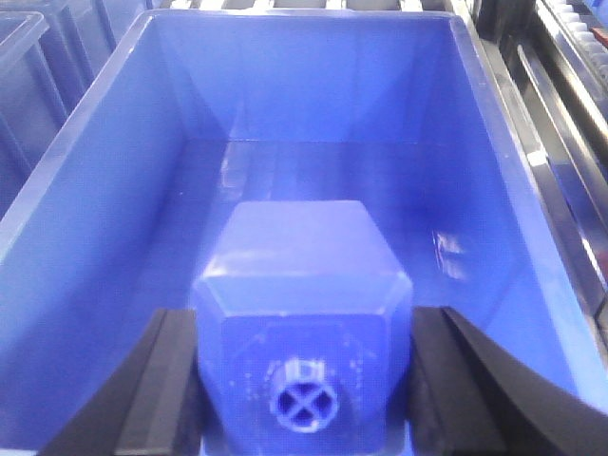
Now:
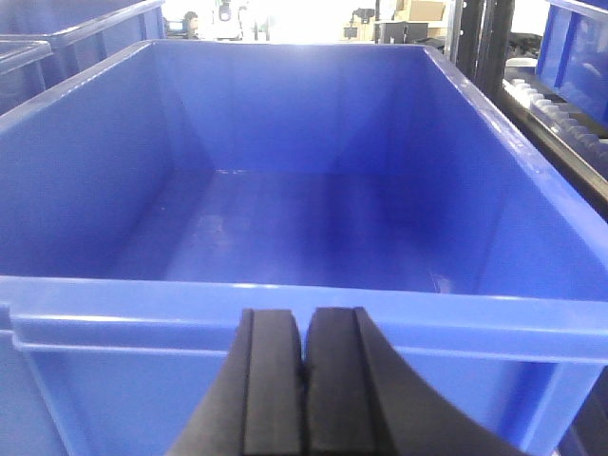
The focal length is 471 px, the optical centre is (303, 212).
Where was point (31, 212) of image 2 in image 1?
[68, 265]
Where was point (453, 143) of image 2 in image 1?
[471, 163]
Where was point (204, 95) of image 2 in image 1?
[213, 68]
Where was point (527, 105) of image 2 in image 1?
[555, 35]
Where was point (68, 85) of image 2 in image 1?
[80, 115]
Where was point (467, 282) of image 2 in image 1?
[474, 311]
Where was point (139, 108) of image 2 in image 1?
[148, 99]
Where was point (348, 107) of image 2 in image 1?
[364, 78]
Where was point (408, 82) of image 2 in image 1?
[429, 52]
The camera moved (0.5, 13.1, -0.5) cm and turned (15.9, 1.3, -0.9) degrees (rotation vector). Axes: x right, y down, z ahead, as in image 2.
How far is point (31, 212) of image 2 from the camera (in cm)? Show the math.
Same point in image 1: (68, 265)
Lens distortion: small
Without the rotation = (68, 265) rotated by (-15.9, -1.3, 0.9) degrees = (35, 403)
Disparity in y = 403 − 212 = 191 px
Pixels from centre = 403 − 212 = 191 px
Depth = (focal length × move down − pixels from centre × move ahead) / disparity = (471 × 13.1 − 191 × (-0.5)) / 191 = (6170.1 − (-95.5)) / 191 = 6265.6 / 191 = 32.8 cm
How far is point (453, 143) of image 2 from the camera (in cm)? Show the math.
Same point in image 1: (471, 163)
Lens distortion: small
Without the rotation = (471, 163) rotated by (-15.9, -1.3, 0.9) degrees = (460, 297)
Disparity in y = 297 − 143 = 154 px
Pixels from centre = 297 − 212 = 85 px
Depth = (focal length × move down − pixels from centre × move ahead) / disparity = (471 × 13.1 − 85 × (-0.5)) / 154 = (6170.1 − (-42.5)) / 154 = 6212.6 / 154 = 40.3 cm
